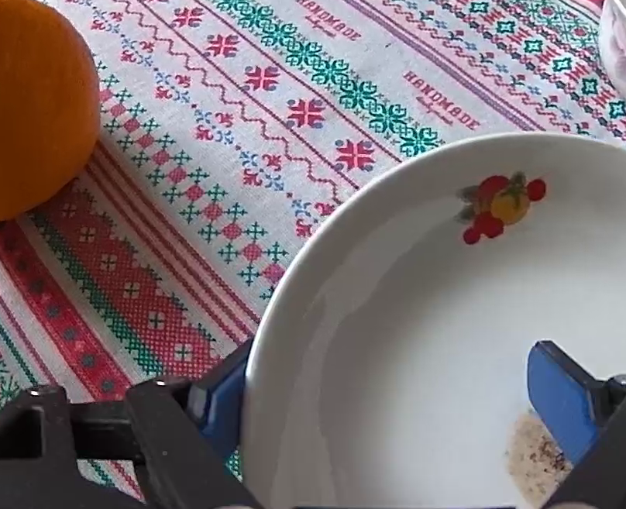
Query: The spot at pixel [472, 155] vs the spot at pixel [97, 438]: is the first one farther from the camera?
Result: yes
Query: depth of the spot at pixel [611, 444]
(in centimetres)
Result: 7.5 centimeters
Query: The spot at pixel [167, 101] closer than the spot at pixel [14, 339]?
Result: no
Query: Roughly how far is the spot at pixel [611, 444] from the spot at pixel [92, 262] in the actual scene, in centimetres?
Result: 17.7 centimeters
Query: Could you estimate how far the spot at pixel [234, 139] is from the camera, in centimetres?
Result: 22.6 centimeters
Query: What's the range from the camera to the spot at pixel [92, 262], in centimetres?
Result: 19.9 centimeters
